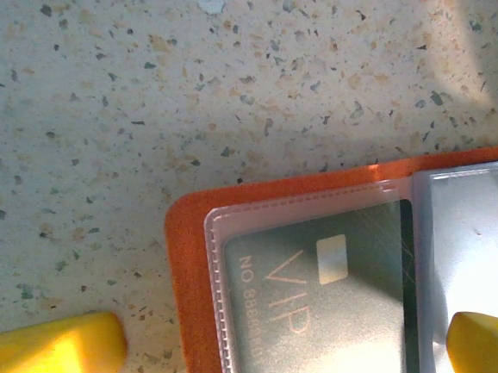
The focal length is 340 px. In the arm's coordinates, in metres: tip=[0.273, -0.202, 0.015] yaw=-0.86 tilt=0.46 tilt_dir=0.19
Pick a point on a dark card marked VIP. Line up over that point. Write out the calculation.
Dark card marked VIP: at (319, 311)
Going straight down, the gripper lands at: (280, 329)
Gap right in the image ≈ 0.006 m
Gap up in the image ≈ 0.010 m
Image right, in the arm's axes = (cos(yaw), sin(yaw)) = (cos(-0.86), sin(-0.86)) = (0.652, -0.758)
Image up, in the arm's axes = (-sin(yaw), cos(yaw)) = (0.758, 0.652)
Move = gap right × image right + gap up × image up = 0.006 × (0.652, -0.758) + 0.010 × (0.758, 0.652) = (0.011, 0.002) m
New position = tip + move = (0.273, -0.202) + (0.011, 0.002) = (0.284, -0.200) m
Length of the move = √(0.011² + 0.002²) = 0.011 m
Lined up before moving (within 0.02 m)? 0.011 < 0.02, so yes
